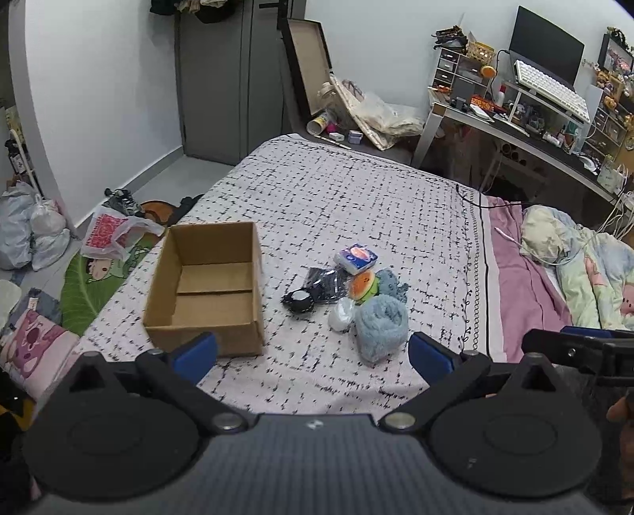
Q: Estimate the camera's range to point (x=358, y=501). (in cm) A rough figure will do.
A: The camera is separated from point (x=358, y=501) by 4cm.
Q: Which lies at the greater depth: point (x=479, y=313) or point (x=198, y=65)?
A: Measured from the camera, the farther of point (x=479, y=313) and point (x=198, y=65) is point (x=198, y=65).
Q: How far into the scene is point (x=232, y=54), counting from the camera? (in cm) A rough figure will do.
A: The estimated depth of point (x=232, y=54) from the camera is 117cm.
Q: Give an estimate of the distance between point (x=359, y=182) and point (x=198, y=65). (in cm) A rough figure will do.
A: The direct distance between point (x=359, y=182) and point (x=198, y=65) works out to 126cm.
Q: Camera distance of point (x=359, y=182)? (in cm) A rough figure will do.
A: Point (x=359, y=182) is at a depth of 75cm.
